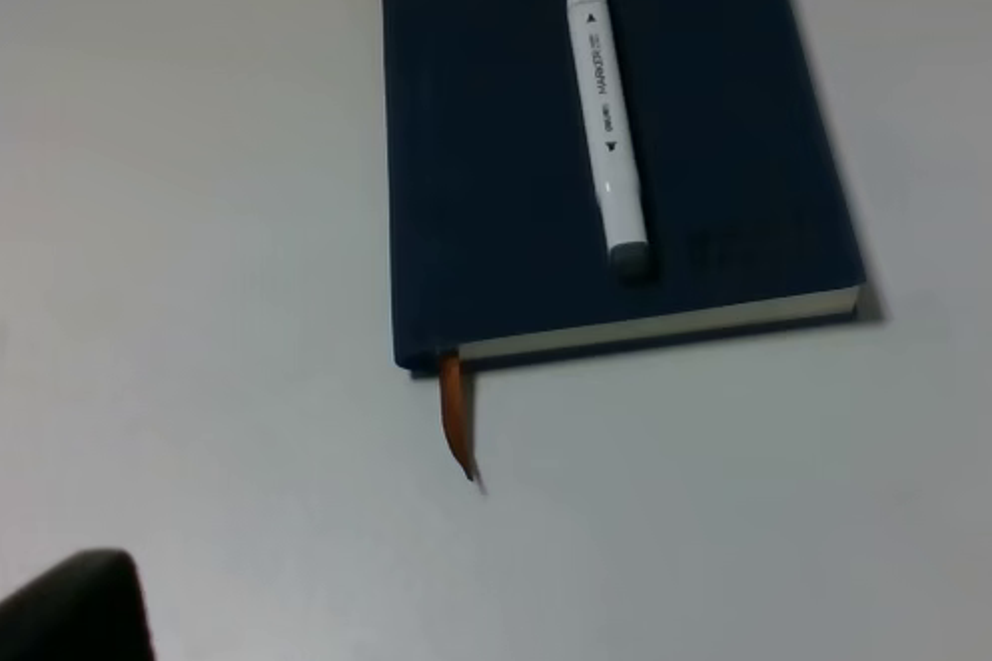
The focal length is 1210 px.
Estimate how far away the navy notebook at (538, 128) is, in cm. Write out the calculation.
Physical size ≈ 15.4 cm
Edges: (388, 151), (810, 87)
Size in the image = √((810 − 388)² + (151 − 87)²) = 427 px
Distance = focal length × physical size ÷ size in the image = 1210 × 15.4 ÷ 427 = 43.6 cm
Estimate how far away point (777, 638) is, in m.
0.350
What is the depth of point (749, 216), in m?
0.409
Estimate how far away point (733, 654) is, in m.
0.348
